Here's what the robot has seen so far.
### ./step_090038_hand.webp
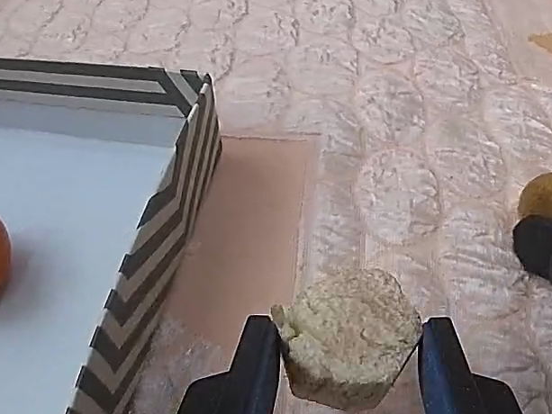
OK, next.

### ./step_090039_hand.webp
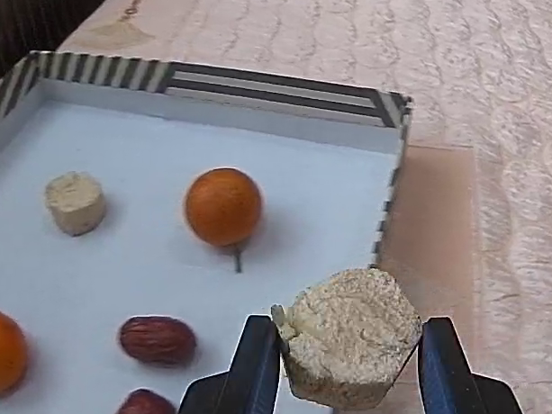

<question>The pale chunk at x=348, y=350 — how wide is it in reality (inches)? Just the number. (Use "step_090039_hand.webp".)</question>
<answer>1.2</answer>
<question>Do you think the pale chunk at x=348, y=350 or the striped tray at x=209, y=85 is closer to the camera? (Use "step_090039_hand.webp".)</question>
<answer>pale chunk</answer>
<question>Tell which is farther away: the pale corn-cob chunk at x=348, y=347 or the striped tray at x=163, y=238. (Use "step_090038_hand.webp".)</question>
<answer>striped tray</answer>
